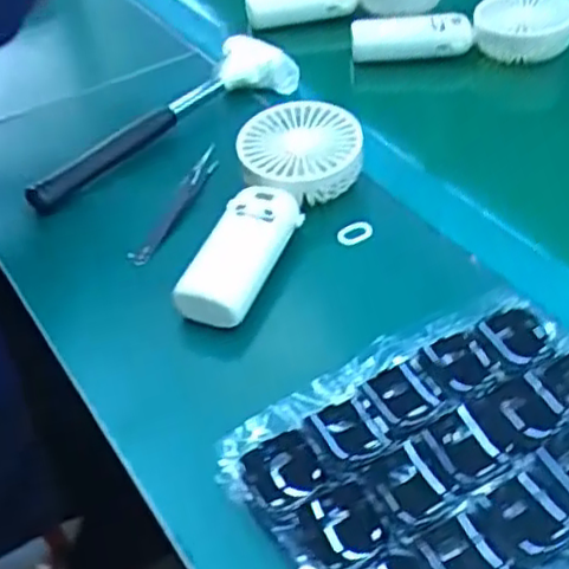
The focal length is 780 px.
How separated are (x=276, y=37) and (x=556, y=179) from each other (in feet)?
1.001

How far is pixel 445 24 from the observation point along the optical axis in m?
0.668

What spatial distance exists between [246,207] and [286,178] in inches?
1.49

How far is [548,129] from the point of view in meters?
0.715

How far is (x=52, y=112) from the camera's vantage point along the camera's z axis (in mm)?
688

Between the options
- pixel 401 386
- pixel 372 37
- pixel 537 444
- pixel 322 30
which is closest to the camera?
pixel 537 444

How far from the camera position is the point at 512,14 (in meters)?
0.666

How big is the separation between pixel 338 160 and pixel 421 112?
235 millimetres

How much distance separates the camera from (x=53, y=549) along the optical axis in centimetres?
86.9

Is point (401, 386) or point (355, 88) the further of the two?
point (355, 88)

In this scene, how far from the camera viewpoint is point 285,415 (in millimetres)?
392

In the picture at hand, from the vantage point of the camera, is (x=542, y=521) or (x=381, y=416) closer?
(x=542, y=521)

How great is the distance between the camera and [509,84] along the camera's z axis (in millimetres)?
694

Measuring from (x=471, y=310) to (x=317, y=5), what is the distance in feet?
1.384

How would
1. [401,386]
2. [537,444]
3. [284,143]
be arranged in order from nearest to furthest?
1. [537,444]
2. [401,386]
3. [284,143]

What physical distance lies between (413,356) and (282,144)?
204mm

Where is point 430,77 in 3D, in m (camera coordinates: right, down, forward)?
(0.131, -0.187, 0.698)

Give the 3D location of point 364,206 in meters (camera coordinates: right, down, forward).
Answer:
(0.056, -0.054, 0.536)

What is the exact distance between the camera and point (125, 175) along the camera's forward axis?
77.6cm

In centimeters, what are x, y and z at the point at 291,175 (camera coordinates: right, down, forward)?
(0.5, -7.2, 51.3)

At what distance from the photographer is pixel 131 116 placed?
702mm

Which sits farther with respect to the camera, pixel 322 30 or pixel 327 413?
pixel 322 30

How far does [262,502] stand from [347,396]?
0.243 feet
